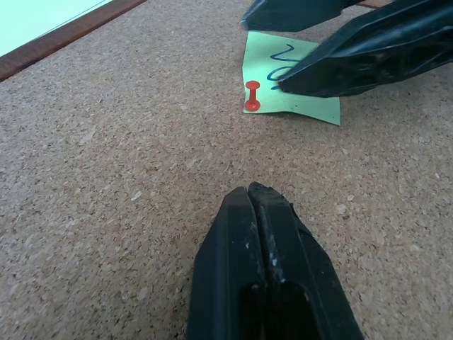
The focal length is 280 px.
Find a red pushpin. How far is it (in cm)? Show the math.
Pixel: (252, 104)
Edge pixels: (252, 81), (252, 110)
Span in pixels = 110 − 81 = 29 px
Physical span ≈ 1.4 cm
Depth = focal length × physical span / span in pixels = 280 × 1.4 / 29 = 13.5 cm
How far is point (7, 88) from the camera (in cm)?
14.4
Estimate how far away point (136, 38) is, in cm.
17.8
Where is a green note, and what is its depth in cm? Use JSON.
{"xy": [260, 67], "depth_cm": 15.9}
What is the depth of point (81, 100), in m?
0.139
